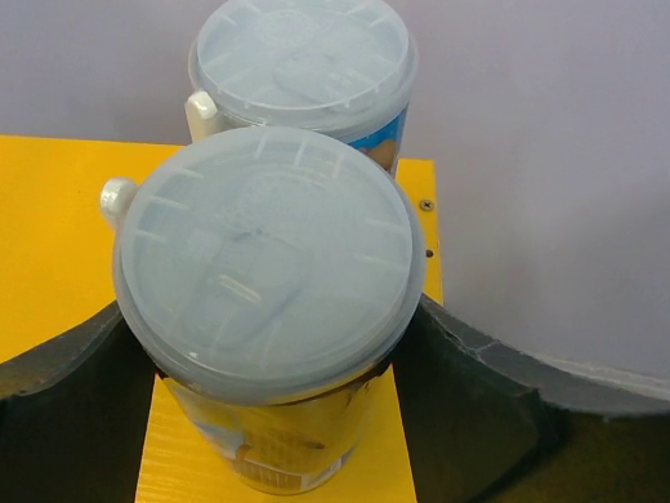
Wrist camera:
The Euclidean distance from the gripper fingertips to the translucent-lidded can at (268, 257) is 4.9 cm.
